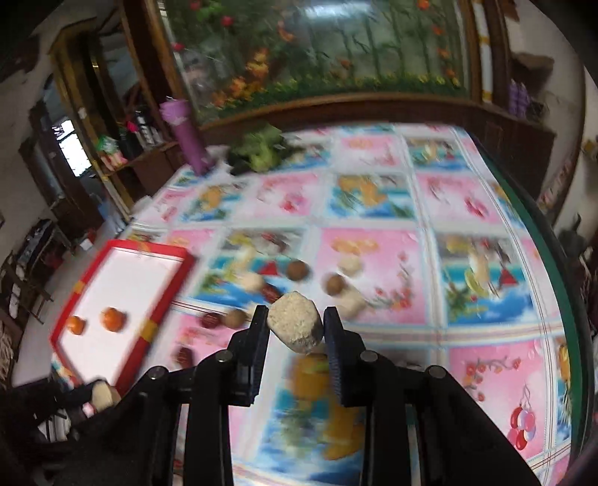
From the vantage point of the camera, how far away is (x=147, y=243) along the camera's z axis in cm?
31.2

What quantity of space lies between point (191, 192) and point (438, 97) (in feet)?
4.046

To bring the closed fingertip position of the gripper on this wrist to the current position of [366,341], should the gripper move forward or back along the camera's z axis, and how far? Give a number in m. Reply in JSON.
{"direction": "forward", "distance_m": 0.053}

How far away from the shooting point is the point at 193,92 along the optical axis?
1101 mm

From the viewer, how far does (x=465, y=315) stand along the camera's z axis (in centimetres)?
16.8

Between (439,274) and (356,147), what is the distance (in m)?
0.327

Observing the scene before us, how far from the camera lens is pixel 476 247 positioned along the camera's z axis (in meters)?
0.212

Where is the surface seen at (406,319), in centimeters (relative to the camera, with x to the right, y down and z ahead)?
(10.0, 6.1, 18.5)

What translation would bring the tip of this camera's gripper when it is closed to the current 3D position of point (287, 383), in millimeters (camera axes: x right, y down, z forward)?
(-8, 73, 42)

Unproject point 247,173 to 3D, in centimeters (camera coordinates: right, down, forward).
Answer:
(-10.4, -16.8, 46.1)

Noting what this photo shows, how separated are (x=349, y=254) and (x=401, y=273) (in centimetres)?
6.3

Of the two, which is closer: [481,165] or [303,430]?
[303,430]

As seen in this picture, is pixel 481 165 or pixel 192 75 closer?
pixel 481 165

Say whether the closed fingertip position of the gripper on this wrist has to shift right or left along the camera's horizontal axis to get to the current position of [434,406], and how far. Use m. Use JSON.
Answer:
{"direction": "right", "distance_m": 0.044}

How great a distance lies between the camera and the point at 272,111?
1.077 meters

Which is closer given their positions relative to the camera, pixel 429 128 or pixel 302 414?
pixel 302 414

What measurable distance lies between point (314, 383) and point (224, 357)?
0.120m

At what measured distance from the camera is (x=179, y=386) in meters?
0.066

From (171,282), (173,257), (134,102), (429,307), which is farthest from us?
(134,102)

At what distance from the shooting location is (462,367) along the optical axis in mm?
138

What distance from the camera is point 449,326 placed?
0.167 metres

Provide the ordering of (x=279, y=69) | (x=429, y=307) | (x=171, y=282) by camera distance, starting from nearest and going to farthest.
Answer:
(x=429, y=307)
(x=171, y=282)
(x=279, y=69)

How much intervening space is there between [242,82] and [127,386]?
139.2cm

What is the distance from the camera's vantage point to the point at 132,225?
1.391 feet

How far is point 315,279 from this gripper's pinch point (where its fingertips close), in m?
0.112

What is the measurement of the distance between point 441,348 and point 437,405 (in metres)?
0.135

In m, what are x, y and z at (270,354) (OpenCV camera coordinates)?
(-0.023, 0.092, 0.192)
